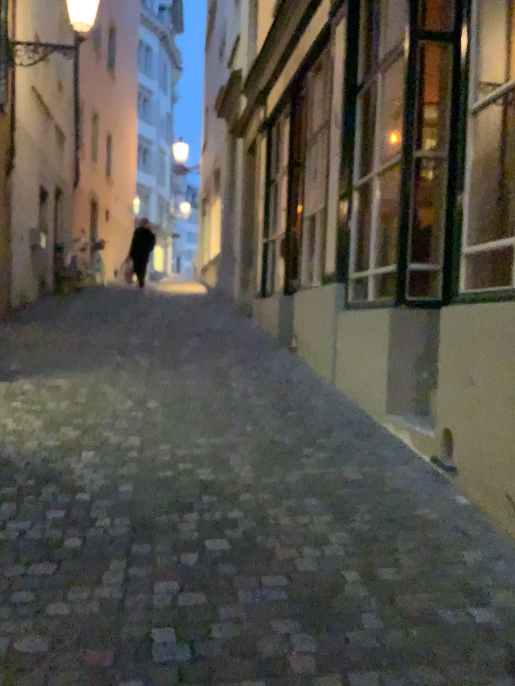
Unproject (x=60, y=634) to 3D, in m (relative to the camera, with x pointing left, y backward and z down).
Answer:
(0.61, -2.20, 0.90)

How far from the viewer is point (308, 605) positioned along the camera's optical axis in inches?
95.5

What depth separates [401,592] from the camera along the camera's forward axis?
2514mm

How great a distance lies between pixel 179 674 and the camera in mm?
2036

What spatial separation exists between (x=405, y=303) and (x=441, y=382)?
1.21m

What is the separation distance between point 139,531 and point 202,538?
263 millimetres

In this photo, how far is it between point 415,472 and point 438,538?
0.80 m

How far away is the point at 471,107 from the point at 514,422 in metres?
1.72

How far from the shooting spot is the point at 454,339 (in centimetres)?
370

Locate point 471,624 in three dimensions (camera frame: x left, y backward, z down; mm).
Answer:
(-700, -2341, 923)

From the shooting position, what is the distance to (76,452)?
381 cm

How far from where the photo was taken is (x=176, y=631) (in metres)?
2.24

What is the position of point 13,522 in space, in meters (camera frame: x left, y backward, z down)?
(1.02, -2.99, 0.75)

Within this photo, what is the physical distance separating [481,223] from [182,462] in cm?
198

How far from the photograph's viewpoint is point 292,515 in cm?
312

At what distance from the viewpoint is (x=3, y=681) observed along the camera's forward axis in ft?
6.46

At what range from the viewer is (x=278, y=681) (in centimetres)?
201
